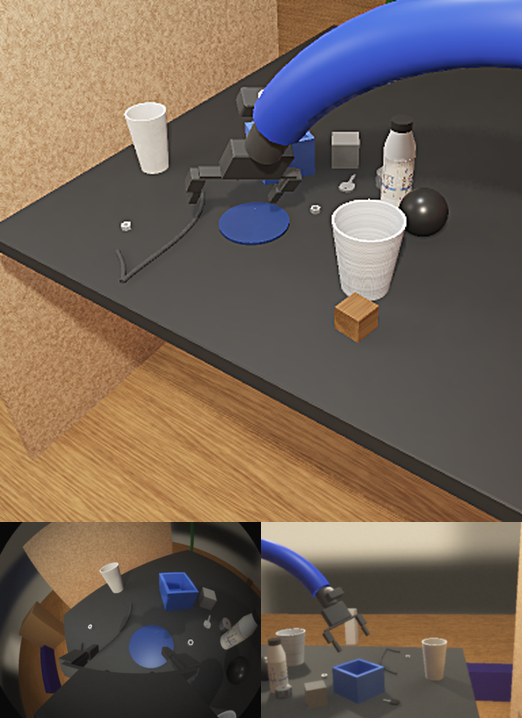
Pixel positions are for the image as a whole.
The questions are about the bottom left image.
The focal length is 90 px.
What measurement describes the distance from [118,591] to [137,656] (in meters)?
0.235

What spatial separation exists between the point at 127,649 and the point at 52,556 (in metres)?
0.550

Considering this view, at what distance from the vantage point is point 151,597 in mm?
274

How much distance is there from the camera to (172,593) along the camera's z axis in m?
0.183

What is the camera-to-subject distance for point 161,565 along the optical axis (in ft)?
1.248

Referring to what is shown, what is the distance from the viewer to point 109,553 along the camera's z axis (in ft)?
1.408

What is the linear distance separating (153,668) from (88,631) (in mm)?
213

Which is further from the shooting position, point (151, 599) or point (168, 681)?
point (151, 599)

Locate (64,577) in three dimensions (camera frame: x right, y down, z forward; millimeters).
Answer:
(-370, -235, 372)

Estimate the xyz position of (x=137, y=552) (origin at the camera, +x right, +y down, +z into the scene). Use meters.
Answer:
(0.047, -0.475, 0.514)

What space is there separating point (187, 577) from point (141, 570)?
0.236 metres

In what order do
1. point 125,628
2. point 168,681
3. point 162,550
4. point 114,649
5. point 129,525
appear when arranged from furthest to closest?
point 162,550, point 129,525, point 125,628, point 114,649, point 168,681

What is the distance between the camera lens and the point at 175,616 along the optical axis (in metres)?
0.220

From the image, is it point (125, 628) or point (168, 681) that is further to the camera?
point (125, 628)

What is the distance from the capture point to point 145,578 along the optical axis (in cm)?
34.0

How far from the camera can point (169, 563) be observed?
0.383m

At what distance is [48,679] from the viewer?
653mm
